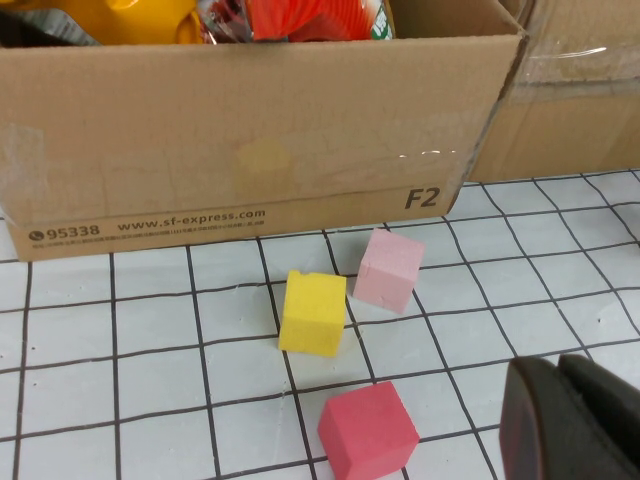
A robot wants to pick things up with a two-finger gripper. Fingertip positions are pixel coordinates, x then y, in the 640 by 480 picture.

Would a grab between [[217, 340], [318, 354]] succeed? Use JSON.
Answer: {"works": false, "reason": "finger_hits_object"}

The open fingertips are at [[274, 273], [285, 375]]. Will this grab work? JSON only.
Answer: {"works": false, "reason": "blocked"}

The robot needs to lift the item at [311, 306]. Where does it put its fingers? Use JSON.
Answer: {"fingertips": [[264, 315], [354, 329]]}

